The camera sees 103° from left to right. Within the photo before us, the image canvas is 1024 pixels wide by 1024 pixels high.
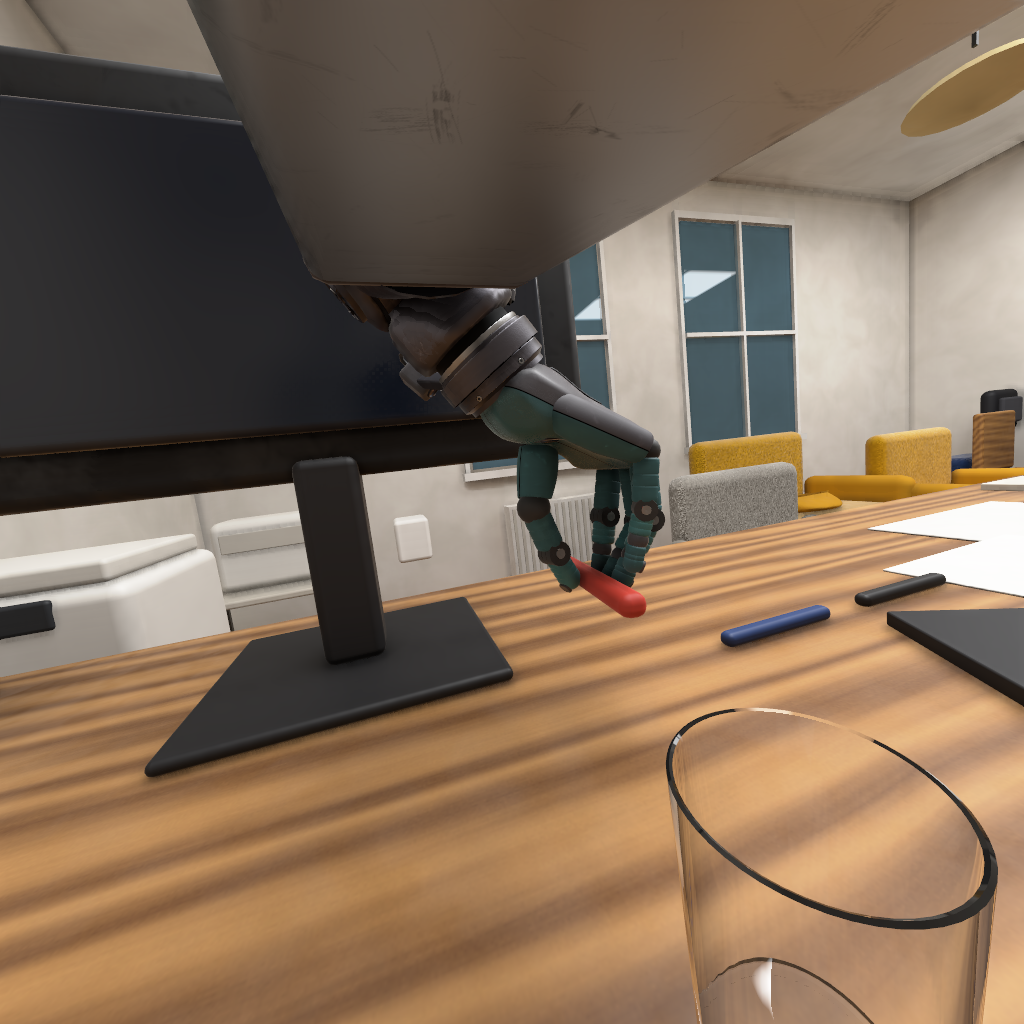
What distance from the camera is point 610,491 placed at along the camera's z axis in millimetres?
288

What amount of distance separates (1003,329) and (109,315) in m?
5.424

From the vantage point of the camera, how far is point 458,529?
2.758m

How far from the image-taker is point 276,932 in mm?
181

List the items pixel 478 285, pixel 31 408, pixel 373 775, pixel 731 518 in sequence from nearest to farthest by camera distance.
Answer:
pixel 478 285 → pixel 373 775 → pixel 31 408 → pixel 731 518

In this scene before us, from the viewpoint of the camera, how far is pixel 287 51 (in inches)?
1.50

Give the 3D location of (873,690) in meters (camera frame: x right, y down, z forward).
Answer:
(0.264, 0.131, 0.296)

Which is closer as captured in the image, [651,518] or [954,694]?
[651,518]

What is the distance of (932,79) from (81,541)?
492.9 centimetres

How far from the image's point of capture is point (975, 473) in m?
2.502

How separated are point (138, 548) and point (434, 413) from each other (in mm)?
761

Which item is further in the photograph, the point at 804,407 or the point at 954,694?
the point at 804,407

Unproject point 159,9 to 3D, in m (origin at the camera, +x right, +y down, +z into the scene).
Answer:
(-1.420, -2.024, 1.632)

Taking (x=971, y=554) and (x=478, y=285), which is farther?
(x=971, y=554)

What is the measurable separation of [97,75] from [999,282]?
5.429 metres

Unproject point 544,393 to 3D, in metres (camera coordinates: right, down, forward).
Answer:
(0.018, -0.064, 0.218)

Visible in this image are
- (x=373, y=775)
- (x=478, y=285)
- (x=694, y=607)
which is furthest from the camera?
(x=694, y=607)

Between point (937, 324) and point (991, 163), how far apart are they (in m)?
1.169

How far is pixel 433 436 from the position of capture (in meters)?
0.425

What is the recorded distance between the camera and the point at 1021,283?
125.24 inches

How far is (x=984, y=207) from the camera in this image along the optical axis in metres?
3.308

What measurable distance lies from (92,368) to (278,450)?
14.3 cm

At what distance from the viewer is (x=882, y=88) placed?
243.5cm
